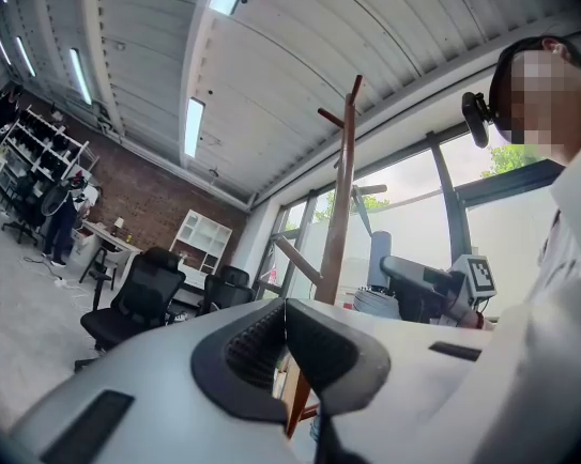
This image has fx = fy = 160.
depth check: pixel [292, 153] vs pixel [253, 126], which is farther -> pixel [292, 153]
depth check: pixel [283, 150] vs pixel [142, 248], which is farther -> pixel [142, 248]
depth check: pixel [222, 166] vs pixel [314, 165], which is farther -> pixel [222, 166]
